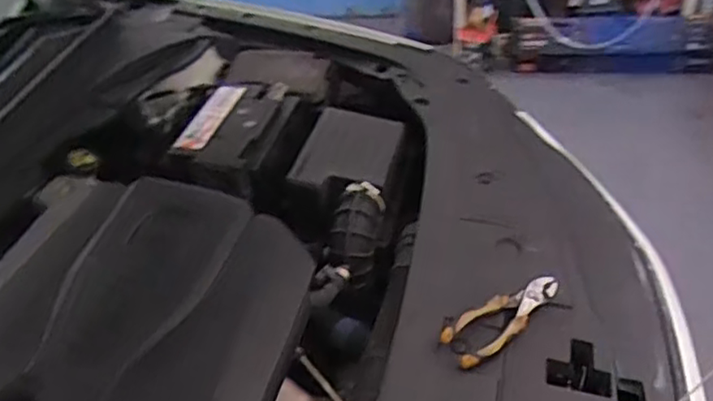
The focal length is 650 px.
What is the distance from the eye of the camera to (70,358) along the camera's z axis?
769 millimetres

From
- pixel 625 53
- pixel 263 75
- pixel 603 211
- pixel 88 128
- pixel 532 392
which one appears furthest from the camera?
pixel 625 53

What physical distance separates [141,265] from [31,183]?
1.341ft

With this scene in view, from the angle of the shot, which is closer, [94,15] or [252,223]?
[252,223]

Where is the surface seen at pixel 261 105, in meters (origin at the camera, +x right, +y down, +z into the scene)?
(-0.173, -0.172, 1.200)

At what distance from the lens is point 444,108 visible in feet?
4.12

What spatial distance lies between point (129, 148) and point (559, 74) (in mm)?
2053

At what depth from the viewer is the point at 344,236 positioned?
990 mm

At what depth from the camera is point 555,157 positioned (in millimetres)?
1134

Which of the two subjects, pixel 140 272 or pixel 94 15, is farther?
pixel 94 15

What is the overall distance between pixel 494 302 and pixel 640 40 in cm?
216.9

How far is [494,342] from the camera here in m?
0.80

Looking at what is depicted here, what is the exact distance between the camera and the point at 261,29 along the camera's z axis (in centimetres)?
139.7

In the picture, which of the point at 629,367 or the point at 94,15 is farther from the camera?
the point at 94,15

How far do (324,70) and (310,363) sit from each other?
2.032ft

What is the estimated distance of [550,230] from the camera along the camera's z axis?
1027mm

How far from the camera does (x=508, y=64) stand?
271.2 cm

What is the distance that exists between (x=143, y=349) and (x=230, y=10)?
0.89 meters

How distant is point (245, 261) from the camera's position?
92.0 cm

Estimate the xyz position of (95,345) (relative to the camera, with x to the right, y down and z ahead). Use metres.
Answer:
(-0.316, 0.176, 0.794)

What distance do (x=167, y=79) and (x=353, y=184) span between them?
0.52 meters

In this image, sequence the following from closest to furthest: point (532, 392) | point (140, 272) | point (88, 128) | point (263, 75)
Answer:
1. point (532, 392)
2. point (140, 272)
3. point (88, 128)
4. point (263, 75)

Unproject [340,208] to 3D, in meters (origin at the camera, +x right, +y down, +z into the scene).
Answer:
(-0.025, 0.013, 1.038)
